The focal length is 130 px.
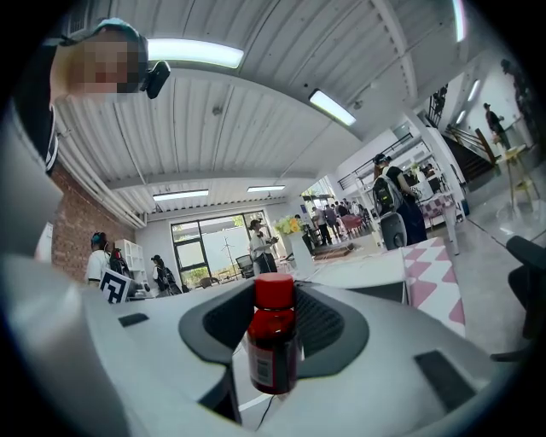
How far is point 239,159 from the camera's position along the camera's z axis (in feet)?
8.65

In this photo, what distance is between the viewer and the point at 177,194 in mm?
2344

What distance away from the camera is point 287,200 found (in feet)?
17.12

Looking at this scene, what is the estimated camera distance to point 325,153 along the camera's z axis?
10.796ft

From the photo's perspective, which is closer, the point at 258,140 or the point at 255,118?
the point at 255,118

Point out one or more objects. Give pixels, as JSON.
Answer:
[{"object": "small bottle", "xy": [273, 354]}]

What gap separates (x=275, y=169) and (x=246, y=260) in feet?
9.17

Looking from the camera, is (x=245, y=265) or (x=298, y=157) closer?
(x=298, y=157)

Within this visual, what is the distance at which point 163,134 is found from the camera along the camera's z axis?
1.38m

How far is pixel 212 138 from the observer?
1.89 metres

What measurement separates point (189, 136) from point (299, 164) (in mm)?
2838

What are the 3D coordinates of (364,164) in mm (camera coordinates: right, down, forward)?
(4530, -2511, 5338)

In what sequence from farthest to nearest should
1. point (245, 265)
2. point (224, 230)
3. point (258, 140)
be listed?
point (224, 230) > point (245, 265) > point (258, 140)

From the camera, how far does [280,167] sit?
3.47 m

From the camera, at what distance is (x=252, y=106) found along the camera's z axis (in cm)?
156.7

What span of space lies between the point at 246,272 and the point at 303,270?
3.19 m

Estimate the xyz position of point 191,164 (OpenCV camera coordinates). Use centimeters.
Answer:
(-162.5, -101.3, 222.3)

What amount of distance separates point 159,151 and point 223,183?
1782 millimetres
